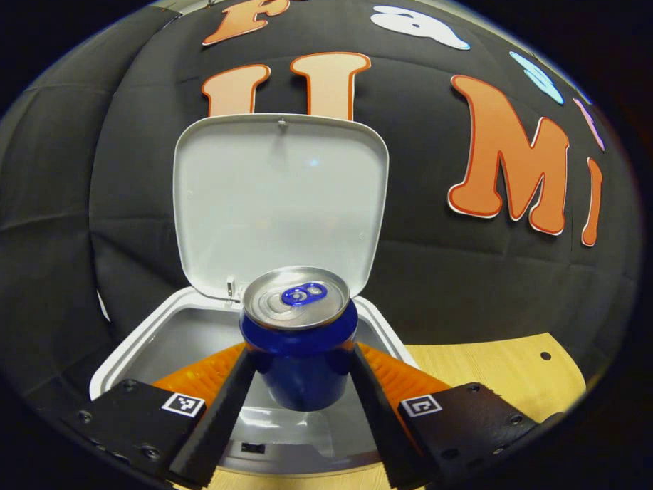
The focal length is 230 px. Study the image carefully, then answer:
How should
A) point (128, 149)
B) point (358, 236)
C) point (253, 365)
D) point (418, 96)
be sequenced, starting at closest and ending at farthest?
point (253, 365)
point (358, 236)
point (418, 96)
point (128, 149)

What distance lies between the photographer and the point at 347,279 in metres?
0.24

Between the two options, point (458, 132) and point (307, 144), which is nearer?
point (307, 144)

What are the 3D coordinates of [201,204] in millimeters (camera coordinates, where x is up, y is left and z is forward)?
(47, 122, 197)

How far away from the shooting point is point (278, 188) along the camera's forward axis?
0.20m

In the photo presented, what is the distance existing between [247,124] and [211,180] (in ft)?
0.23

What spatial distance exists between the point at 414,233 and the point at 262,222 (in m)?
0.28

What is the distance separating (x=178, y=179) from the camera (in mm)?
182

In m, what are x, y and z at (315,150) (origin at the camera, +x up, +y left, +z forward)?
(0.098, 0.008, 0.192)

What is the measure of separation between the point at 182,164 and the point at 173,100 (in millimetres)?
359

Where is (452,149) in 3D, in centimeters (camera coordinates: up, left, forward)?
(18.7, -22.3, 31.9)

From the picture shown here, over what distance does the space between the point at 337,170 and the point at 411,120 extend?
0.24 meters

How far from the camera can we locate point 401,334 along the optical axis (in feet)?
1.62

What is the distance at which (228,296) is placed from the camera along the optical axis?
240mm

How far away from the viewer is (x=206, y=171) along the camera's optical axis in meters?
0.18

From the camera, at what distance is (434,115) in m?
0.30

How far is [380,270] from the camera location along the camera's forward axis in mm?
419

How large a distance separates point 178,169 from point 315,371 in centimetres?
22.5

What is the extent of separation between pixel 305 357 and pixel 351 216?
6.29 inches

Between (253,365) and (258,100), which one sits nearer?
(253,365)

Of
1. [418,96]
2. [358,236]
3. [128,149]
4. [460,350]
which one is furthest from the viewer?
[460,350]

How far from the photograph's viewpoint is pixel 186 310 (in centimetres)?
21.3

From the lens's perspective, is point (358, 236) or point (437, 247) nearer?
point (358, 236)
